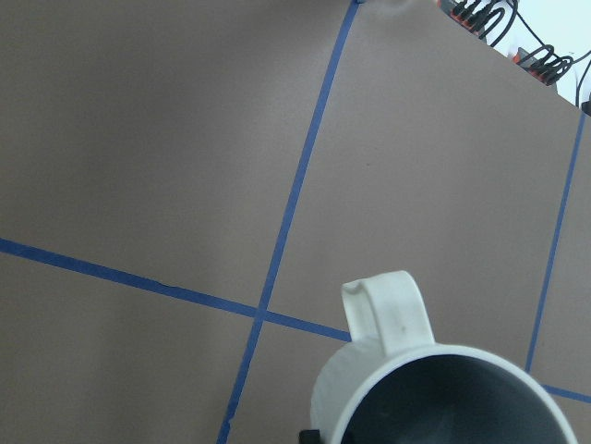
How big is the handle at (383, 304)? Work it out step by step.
True size ≈ 3.1 cm
Opposite edges: (376, 276), (396, 352)
Size in pixels = sqrt((396 - 376)^2 + (352 - 276)^2) = 79 px
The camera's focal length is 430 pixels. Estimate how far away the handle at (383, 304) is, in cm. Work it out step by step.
Distance = focal length * true size / size in pixels = 430 * 3.1 / 79 = 16.9 cm
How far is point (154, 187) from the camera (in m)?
0.381
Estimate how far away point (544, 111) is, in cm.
59.4
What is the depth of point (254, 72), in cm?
42.0
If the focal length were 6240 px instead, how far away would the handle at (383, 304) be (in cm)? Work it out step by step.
Distance = focal length * true size / size in pixels = 6240 * 3.1 / 79 = 244.9 cm
